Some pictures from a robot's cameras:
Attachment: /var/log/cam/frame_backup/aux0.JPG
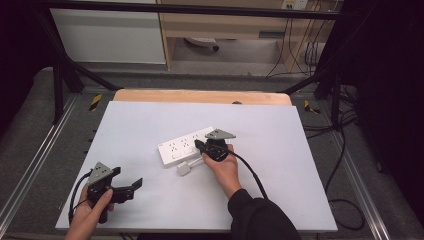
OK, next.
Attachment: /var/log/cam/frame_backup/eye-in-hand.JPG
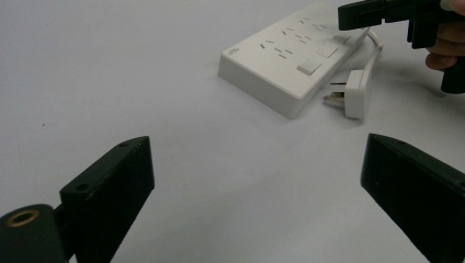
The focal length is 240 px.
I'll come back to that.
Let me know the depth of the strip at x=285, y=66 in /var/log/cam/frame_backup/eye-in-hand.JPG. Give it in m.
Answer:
Approx. 0.220 metres
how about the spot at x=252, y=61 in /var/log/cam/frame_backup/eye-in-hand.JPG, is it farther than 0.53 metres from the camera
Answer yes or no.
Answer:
No
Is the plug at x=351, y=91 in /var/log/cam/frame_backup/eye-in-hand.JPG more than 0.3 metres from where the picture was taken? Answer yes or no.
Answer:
No
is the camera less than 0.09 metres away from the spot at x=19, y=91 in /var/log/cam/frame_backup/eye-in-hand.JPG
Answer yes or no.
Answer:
No
